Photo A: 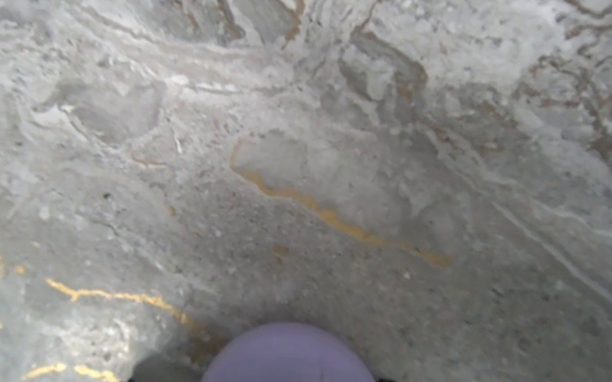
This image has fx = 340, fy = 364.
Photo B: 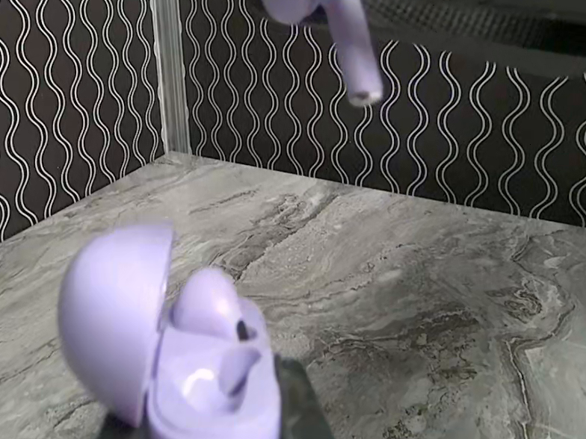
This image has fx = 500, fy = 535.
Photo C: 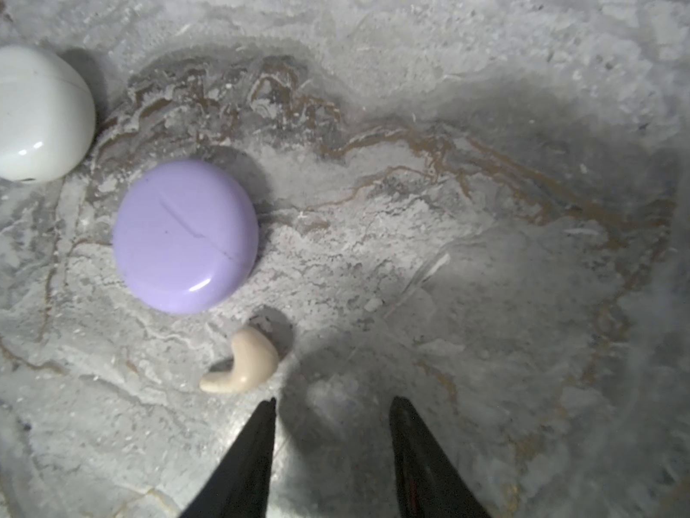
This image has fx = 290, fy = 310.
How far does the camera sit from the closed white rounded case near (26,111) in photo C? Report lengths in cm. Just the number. 9.8
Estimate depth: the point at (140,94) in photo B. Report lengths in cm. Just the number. 88.1
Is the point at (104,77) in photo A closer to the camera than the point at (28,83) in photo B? yes
